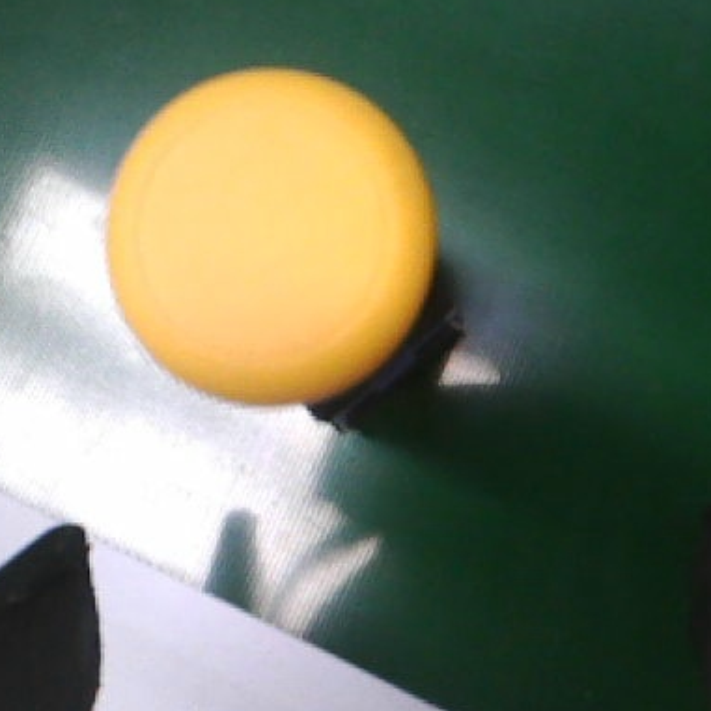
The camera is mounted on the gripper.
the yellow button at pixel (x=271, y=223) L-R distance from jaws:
1.4 centimeters left.
